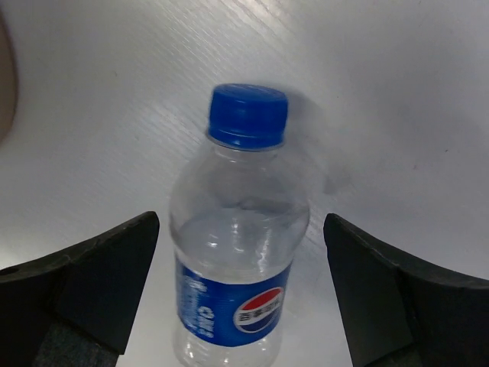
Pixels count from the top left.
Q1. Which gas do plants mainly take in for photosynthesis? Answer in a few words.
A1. Carbon dioxide

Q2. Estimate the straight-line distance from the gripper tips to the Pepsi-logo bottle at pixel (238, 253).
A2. That's about 0.8 in.

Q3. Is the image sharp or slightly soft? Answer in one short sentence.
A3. The image is slightly soft and grainy.

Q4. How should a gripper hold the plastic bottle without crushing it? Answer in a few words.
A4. Grip its sides gently.

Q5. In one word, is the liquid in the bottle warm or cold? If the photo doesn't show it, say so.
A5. Unknown

